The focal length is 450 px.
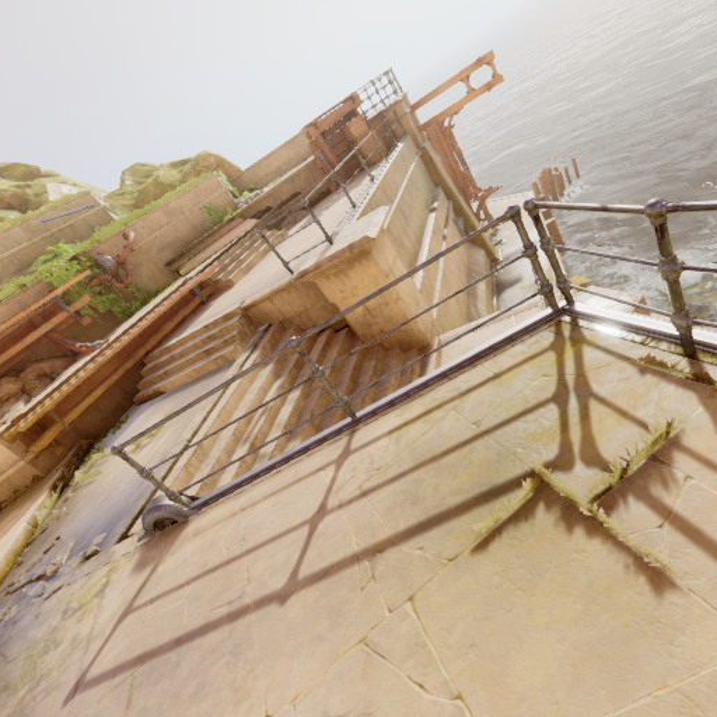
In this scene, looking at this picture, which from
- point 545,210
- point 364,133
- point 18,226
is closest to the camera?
point 18,226

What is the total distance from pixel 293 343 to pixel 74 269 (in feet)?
36.1

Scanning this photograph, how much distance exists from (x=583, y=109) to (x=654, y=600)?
46.9 metres

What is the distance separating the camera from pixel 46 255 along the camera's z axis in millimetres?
13328

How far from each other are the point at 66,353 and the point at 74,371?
9.60ft

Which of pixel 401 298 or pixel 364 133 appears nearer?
pixel 401 298

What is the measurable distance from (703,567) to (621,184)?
26.7 m

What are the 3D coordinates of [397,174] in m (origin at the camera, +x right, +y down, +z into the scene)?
(1.15, -5.28, 12.99)

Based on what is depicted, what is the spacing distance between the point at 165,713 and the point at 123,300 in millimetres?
12260

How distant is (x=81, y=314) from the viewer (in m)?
12.1

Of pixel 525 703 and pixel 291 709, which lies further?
pixel 291 709

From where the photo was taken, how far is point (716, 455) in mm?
2067

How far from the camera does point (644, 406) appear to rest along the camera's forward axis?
8.28 feet

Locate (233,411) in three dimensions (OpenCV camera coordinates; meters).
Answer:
(-1.92, 0.82, 7.11)

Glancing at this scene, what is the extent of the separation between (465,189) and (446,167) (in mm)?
1182

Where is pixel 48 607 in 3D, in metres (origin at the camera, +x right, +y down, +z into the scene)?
(-3.25, 2.62, 4.90)

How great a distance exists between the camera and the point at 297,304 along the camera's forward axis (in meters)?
8.72

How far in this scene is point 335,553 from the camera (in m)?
3.06

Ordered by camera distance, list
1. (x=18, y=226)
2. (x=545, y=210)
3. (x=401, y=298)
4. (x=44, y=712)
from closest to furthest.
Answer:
(x=44, y=712) < (x=401, y=298) < (x=18, y=226) < (x=545, y=210)

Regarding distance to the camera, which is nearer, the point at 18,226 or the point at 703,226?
the point at 18,226

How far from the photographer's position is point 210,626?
10.6 feet

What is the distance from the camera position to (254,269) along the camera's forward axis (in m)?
12.0

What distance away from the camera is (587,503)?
2230 mm
